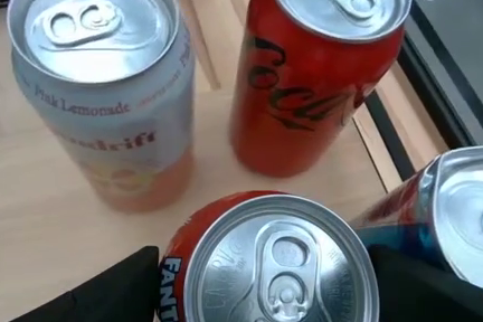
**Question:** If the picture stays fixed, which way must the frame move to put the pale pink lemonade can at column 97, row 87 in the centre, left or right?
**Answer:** Left

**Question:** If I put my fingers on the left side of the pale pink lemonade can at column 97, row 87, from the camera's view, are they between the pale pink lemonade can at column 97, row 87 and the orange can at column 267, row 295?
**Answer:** No

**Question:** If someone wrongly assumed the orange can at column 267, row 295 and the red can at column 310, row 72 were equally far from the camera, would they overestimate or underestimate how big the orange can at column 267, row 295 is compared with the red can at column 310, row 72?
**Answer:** Overestimate

